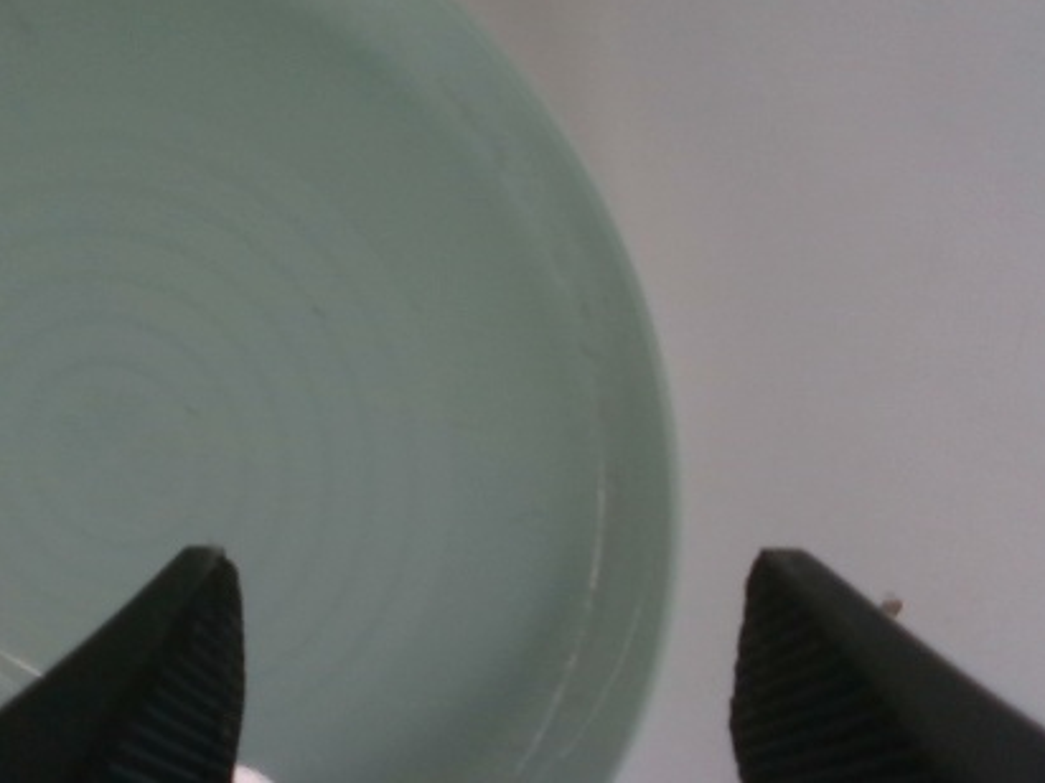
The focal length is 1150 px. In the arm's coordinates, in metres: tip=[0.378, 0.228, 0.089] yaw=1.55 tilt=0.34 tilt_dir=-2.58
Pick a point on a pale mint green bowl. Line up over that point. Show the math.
Pale mint green bowl: pixel (125, 273)
Where the gripper would land: (538, 513)
Error right in the image ≈ -0.064 m
Error up in the image ≈ 0.037 m
Image right, in the arm's axes = (cos(yaw), sin(yaw)) = (cos(1.55), sin(1.55)) = (0.021, 1.000)
Image up, in the arm's axes = (-sin(yaw), cos(yaw)) = (-1.000, 0.021)
Move = error right × image right + error up × image up = -0.064 × (0.021, 1.000) + 0.037 × (-1.000, 0.021) = (-0.038, -0.063) m
New position = tip + move = (0.378, 0.228) + (-0.038, -0.063) = (0.340, 0.165) m
Distance to move = √((-0.038)² + (-0.063)²) = 0.074 m
Lined up already (within 0.02 m)? 0.074 ≥ 0.02, so no
